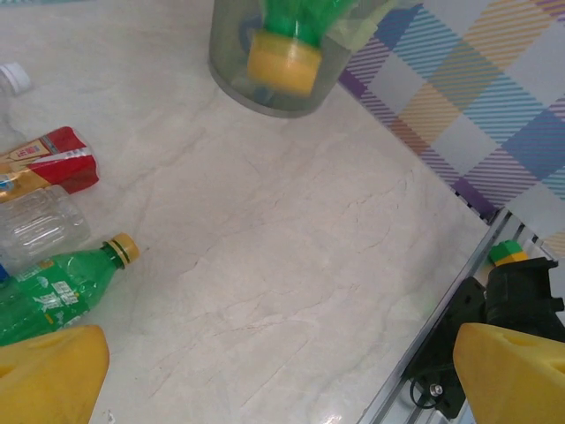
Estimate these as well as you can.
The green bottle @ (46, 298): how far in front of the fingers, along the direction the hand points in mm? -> That'd be 144 mm.
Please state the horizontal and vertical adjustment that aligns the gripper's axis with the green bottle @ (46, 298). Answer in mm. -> Move the gripper 180 mm left and 104 mm down.
